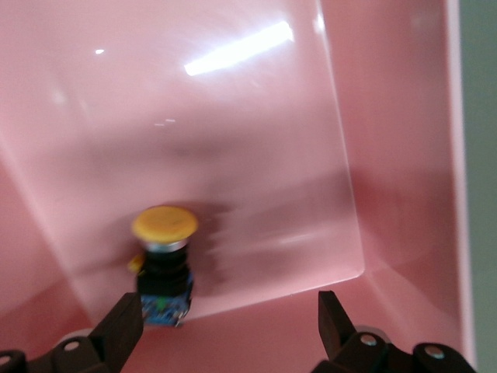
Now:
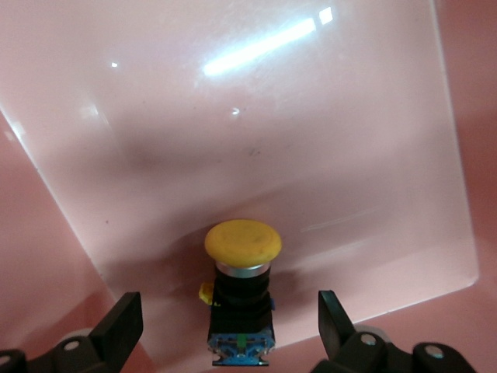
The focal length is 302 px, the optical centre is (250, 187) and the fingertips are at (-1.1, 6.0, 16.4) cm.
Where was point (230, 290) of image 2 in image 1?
[151, 261]
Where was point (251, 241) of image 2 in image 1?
[170, 223]
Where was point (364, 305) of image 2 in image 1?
[272, 286]
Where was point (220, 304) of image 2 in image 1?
[146, 272]
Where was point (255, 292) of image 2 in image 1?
[172, 264]
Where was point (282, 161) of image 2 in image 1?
[204, 162]
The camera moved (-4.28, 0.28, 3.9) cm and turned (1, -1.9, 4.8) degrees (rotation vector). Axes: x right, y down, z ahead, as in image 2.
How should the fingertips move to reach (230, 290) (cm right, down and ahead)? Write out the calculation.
Match in image 1: (151, 261)
Lens distortion: small
With the camera's turn undone = (151, 261) rotated by (-1, 1.9, -4.8) degrees = (168, 273)
Shift in x = 168 - 230 = -62 px
Pixels from centre = 168 - 250 = -82 px
Depth = (focal length · move right - pixels from centre · move ahead) / shift = (302 · (-4.28) - (-82) · 3.9) / (-62) = (-1292.56 - (-319.8)) / (-62) = -972.76 / (-62) = 15.7 cm
Right of the camera = (x - centre x) · depth / focal length = (230 - 250) · 15.7 / 302 = -1.0 cm
Down from the camera = (y - centre y) · depth / focal length = (290 - 187) · 15.7 / 302 = 5.4 cm
Offset = (right, down, depth) - fingertips = (-1.0, 5.4, 15.7) - (-1.1, 6.0, 16.4) = (0.1, -0.6, -0.7) cm
Between the fingers? yes
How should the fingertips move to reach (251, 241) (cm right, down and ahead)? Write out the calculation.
Match in image 1: (170, 223)
Lens distortion: small
With the camera's turn undone = (170, 223) rotated by (-1, 1.9, -4.8) degrees = (184, 234)
Shift in x = 184 - 251 = -67 px
Pixels from centre = 184 - 250 = -66 px
Depth = (focal length · move right - pixels from centre · move ahead) / shift = (302 · (-4.28) - (-66) · 3.9) / (-67) = (-1292.56 - (-257.4)) / (-67) = -1035.16 / (-67) = 15.5 cm
Right of the camera = (x - centre x) · depth / focal length = (251 - 250) · 15.5 / 302 = 0.1 cm
Down from the camera = (y - centre y) · depth / focal length = (241 - 187) · 15.5 / 302 = 2.8 cm
Offset = (right, down, depth) - fingertips = (0.1, 2.8, 15.5) - (-1.1, 6.0, 16.4) = (1.2, -3.2, -0.9) cm
Between the fingers? no
